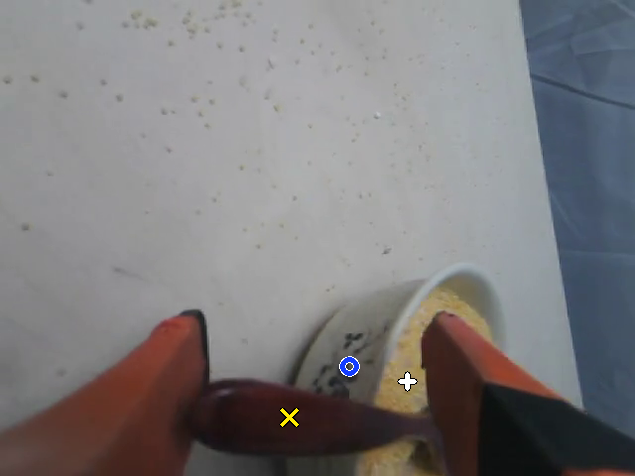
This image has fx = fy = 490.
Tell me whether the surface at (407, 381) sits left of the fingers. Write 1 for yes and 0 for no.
0
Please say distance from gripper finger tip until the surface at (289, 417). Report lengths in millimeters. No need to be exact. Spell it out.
twenty-one millimetres
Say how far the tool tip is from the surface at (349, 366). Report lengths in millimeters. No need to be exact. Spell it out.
thirty-nine millimetres
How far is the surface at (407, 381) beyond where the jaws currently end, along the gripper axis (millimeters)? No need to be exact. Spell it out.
thirty-nine millimetres
